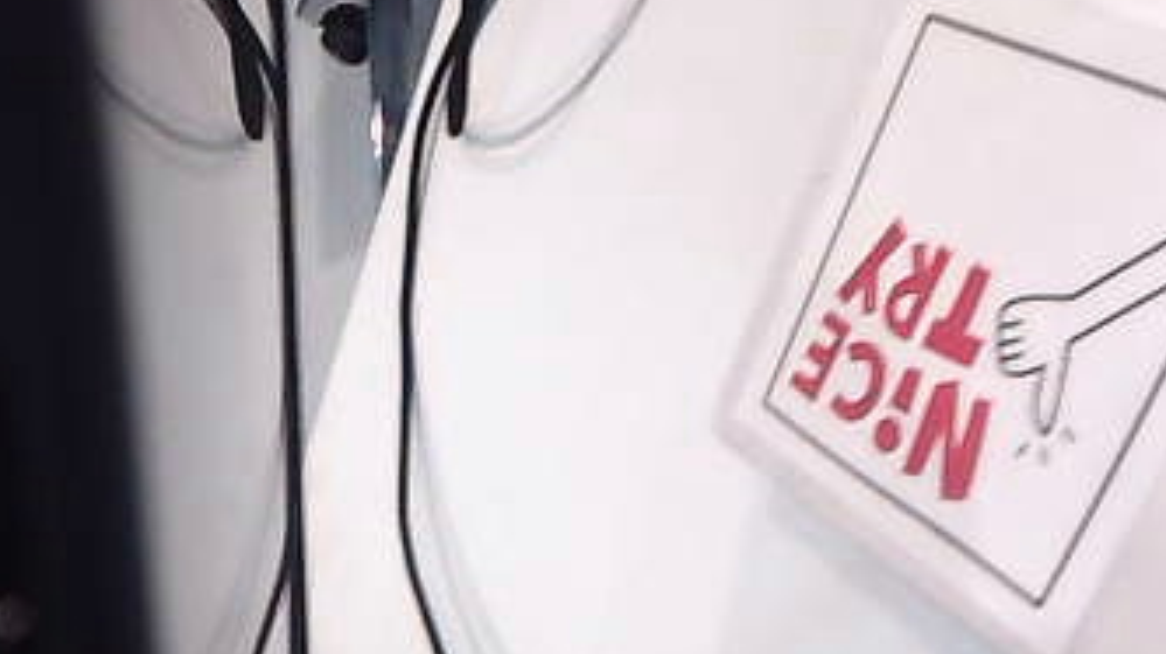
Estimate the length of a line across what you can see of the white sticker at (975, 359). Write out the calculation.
Actual span ≈ 9.2 cm
Opposite edges: (881, 548), (1139, 32)
Span in the image = √((1139 - 881)² + (548 - 32)²) = 577 px
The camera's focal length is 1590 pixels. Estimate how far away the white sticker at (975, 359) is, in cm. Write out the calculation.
Distance = focal length × actual span / span in the image = 1590 × 9.2 / 577 = 25.4 cm
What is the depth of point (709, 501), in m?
0.352
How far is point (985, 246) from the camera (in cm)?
26.7
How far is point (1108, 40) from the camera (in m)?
0.249
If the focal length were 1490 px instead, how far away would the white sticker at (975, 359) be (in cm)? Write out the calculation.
Distance = focal length × actual span / span in the image = 1490 × 9.2 / 577 = 23.8 cm
